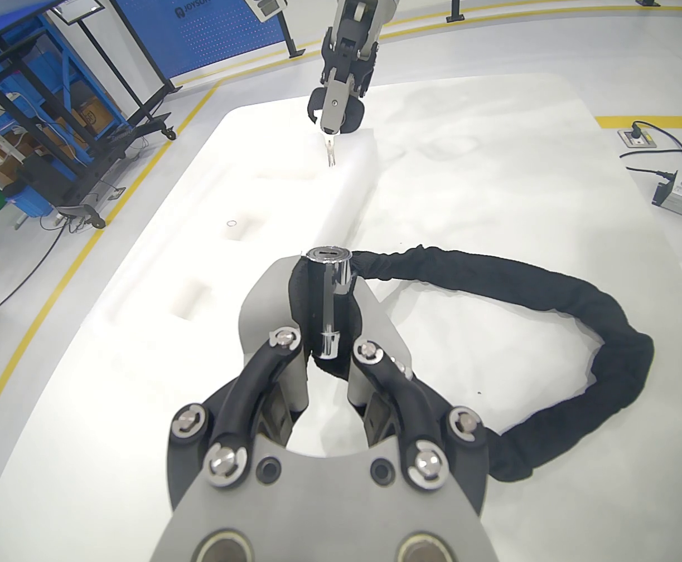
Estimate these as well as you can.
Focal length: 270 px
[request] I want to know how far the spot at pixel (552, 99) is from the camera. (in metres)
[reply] Roughly 0.365 metres.
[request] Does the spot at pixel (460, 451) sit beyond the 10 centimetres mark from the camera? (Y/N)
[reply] N.
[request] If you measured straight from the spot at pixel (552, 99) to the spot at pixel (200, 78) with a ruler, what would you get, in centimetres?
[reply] Roughly 358.8 centimetres.
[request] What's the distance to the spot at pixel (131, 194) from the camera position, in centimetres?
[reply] Roughly 175.4 centimetres.
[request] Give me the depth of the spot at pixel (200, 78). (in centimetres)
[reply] Roughly 274.2 centimetres.
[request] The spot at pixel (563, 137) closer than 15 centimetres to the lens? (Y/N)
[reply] N.
